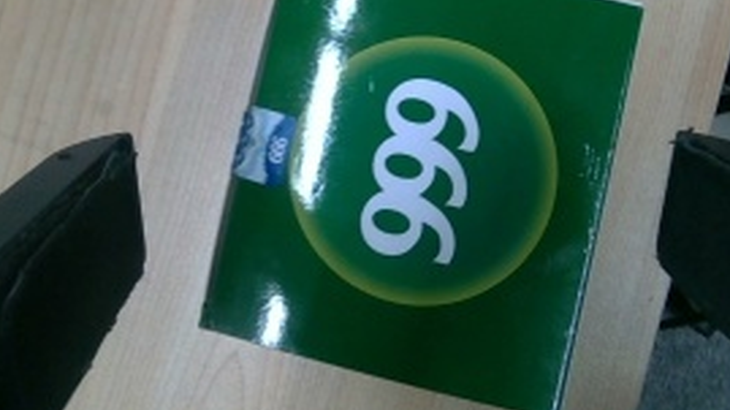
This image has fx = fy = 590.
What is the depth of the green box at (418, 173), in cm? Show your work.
Actual size ≈ 7.3 cm
Opposite edges: (243, 135), (598, 212)
Size in the image = sqrt((598 - 243)^2 + (212 - 135)^2) = 363 px
Depth = focal length * actual size / size in the image = 590 * 7.3 / 363 = 11.9 cm
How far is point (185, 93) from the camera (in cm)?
20.3
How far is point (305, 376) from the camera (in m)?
0.194
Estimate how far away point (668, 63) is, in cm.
18.9
